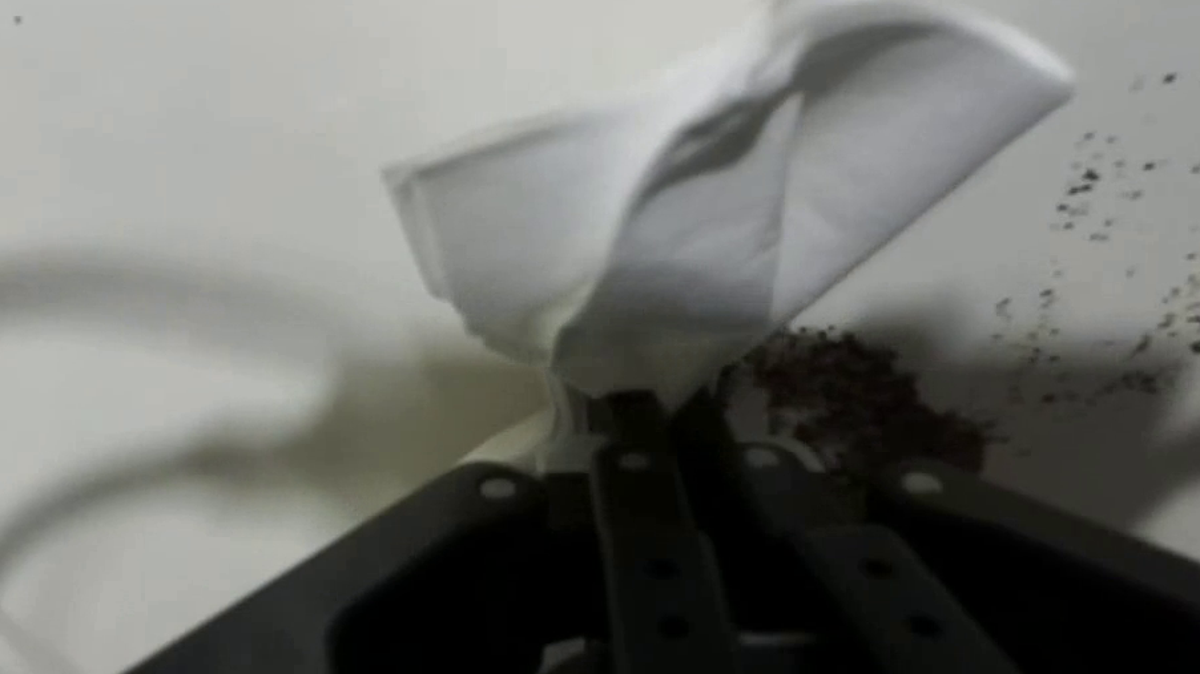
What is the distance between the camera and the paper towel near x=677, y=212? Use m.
0.137 m
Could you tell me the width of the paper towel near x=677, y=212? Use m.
0.041 m
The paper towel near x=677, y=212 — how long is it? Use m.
0.092 m
